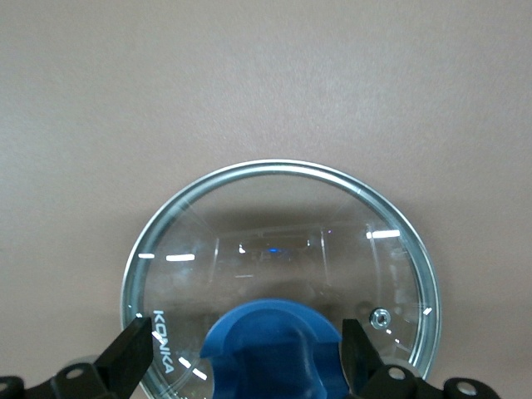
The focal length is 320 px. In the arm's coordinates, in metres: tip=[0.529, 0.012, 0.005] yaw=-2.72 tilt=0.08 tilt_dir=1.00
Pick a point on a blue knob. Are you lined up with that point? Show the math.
Blue knob: pixel (274, 348)
Spot straight below the gripper: (248, 324)
Error right in the image ≈ 0.014 m
Error up in the image ≈ -0.001 m
Image right, in the arm's axes = (cos(yaw), sin(yaw)) = (cos(-2.72), sin(-2.72)) = (-0.912, -0.409)
Image up, in the arm's axes = (-sin(yaw), cos(yaw)) = (0.409, -0.912)
Move = error right × image right + error up × image up = 0.014 × (-0.912, -0.409) + (-0.001) × (0.409, -0.912) = (-0.013, -0.005) m
Target = tip + move = (0.529, 0.012) + (-0.013, -0.005) = (0.516, 0.007) m
Length of the move = √((-0.013)² + (-0.005)²) = 0.014 m
Lined up (within 0.02 m)? 0.014 < 0.02, so yes
